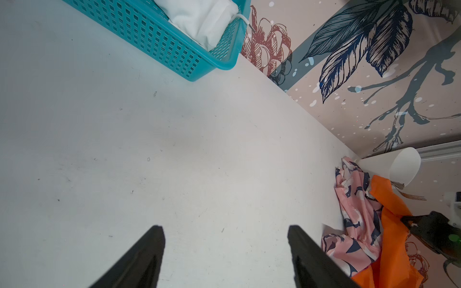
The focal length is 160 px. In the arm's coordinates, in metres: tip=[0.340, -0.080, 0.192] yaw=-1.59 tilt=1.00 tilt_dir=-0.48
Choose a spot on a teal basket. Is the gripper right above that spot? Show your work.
Teal basket: pixel (160, 37)
Where the gripper would land: (158, 220)
Error right in the picture ≈ -0.049 m
Error up in the picture ≈ 0.236 m
Picture right, in the arm's axes = (cos(yaw), sin(yaw)) = (cos(-1.59), sin(-1.59)) = (-0.019, -1.000)
Picture up, in the arm's axes = (-sin(yaw), cos(yaw)) = (1.000, -0.019)
Move = error right * picture right + error up * picture up = -0.049 * (-0.019, -1.000) + 0.236 * (1.000, -0.019) = (0.237, 0.045) m
New position = tip + move = (0.340, -0.080) + (0.237, 0.045) = (0.577, -0.035) m
Length of the move = sqrt(0.237^2 + 0.045^2) = 0.241 m
Lined up (within 0.02 m)? 0.241 >= 0.02, so no
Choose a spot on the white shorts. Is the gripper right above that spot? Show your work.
White shorts: pixel (199, 17)
Where the gripper would land: (158, 220)
Error right in the picture ≈ 0.014 m
Error up in the picture ≈ 0.351 m
Picture right, in the arm's axes = (cos(yaw), sin(yaw)) = (cos(-1.59), sin(-1.59)) = (-0.019, -1.000)
Picture up, in the arm's axes = (-sin(yaw), cos(yaw)) = (1.000, -0.019)
Move = error right * picture right + error up * picture up = 0.014 * (-0.019, -1.000) + 0.351 * (1.000, -0.019) = (0.351, -0.021) m
New position = tip + move = (0.340, -0.080) + (0.351, -0.021) = (0.691, -0.101) m
Length of the move = sqrt(0.351^2 + (-0.021)^2) = 0.352 m
Lined up (within 0.02 m)? 0.352 >= 0.02, so no
